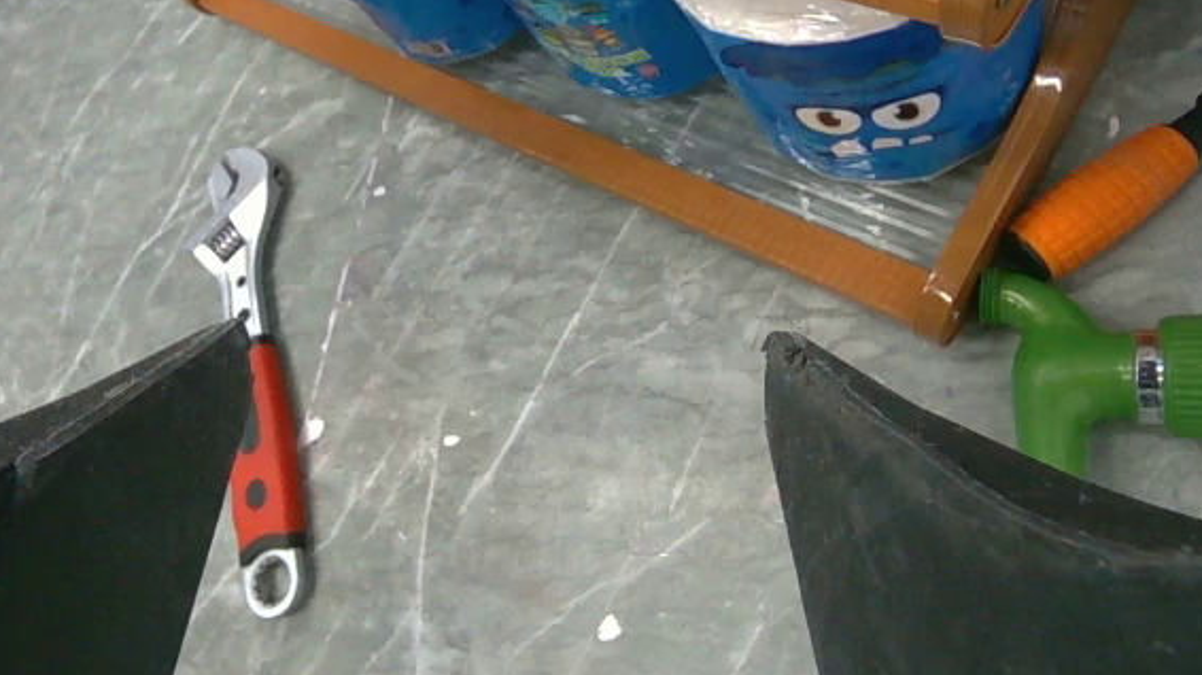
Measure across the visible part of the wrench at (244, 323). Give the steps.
Actual span ≈ 25.2 cm
Edge pixels: (232, 149), (265, 617)
Span in pixels = √((265 − 232)² + (617 − 149)²) = 469 px
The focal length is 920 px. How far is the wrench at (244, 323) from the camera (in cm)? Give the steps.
Distance = focal length × actual span / span in pixels = 920 × 25.2 / 469 = 49.4 cm
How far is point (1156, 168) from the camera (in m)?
0.30
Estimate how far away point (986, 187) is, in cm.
30.9
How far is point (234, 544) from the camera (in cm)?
44.4
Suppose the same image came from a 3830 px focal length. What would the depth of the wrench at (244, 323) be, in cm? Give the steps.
Distance = focal length × actual span / span in pixels = 3830 × 25.2 / 469 = 205.8 cm
